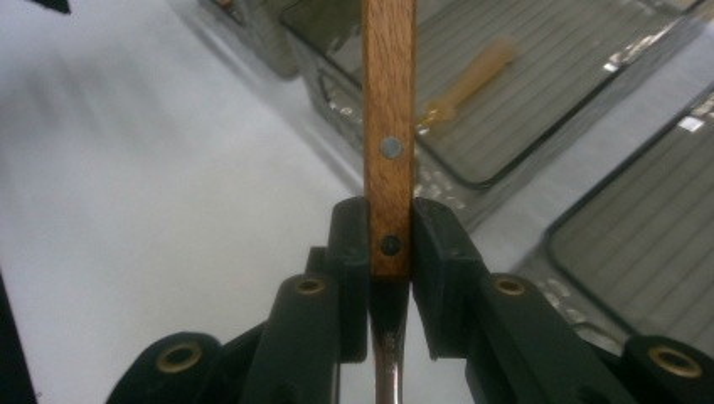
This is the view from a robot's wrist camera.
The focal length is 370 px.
The handle near 388,101 vs the spot at 132,292: is the first one nearer the camera? Yes
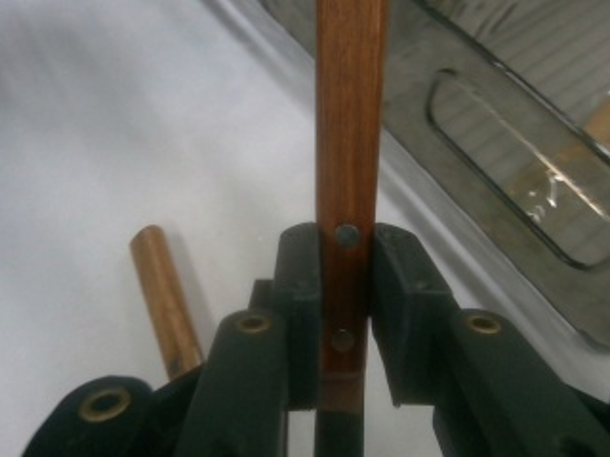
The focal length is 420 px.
The spot at 340,216 vs the spot at 473,79: is the first one nearer the camera? Yes
